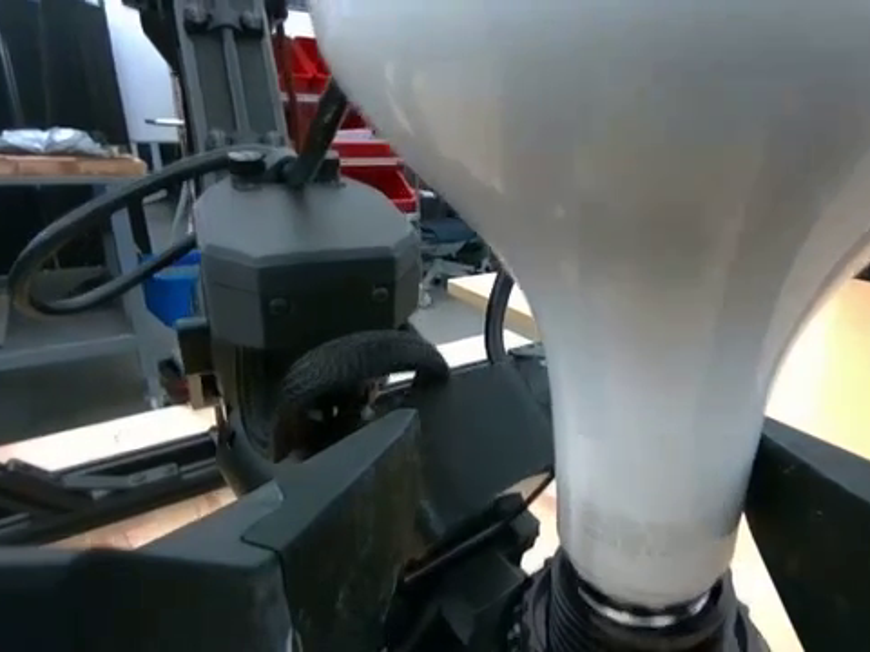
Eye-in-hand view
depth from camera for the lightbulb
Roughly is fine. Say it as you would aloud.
Fifty-five millimetres
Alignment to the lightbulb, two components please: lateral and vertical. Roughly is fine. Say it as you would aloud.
Right by five millimetres, then up by fifty-two millimetres
